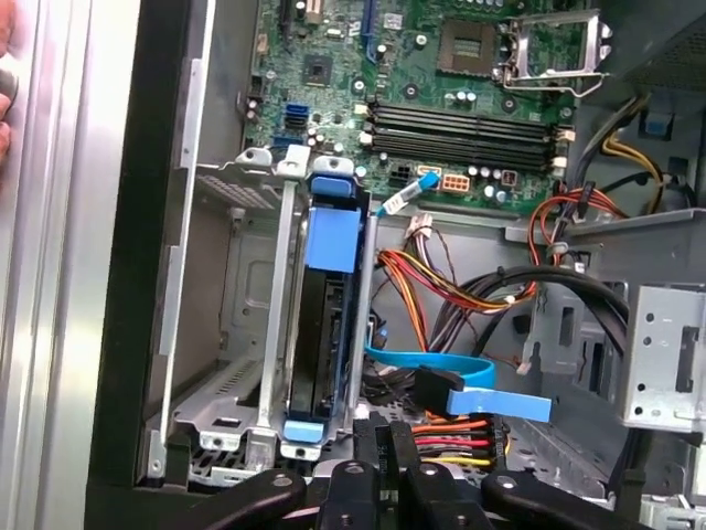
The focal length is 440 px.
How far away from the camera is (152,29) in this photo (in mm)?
169

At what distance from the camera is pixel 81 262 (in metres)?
0.346

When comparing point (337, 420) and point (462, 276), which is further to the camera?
point (462, 276)

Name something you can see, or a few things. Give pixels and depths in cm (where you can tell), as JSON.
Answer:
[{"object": "disk", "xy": [314, 352], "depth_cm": 19.2}, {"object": "green motherboard", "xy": [441, 67], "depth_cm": 32.7}, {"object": "black case wall", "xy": [121, 277], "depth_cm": 17.0}, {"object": "flat blue ribbon cable", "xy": [441, 363]}]

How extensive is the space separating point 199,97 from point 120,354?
0.353ft

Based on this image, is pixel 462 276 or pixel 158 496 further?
pixel 462 276

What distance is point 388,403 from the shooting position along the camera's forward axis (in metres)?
0.274

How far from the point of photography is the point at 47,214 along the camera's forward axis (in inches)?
13.58

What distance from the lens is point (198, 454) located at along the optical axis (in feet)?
0.610

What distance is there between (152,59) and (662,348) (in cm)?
24.2

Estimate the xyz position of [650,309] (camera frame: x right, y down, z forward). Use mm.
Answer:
(127, 17, 185)

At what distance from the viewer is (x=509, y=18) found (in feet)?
1.074

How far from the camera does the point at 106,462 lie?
171 mm

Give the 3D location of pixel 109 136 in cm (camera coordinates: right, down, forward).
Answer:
(-19.5, -10.7, 34.6)

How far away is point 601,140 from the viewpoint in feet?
1.039

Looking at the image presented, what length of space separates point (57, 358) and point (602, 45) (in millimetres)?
476

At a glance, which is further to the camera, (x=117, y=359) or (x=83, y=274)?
(x=83, y=274)

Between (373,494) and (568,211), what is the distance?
11.16 inches
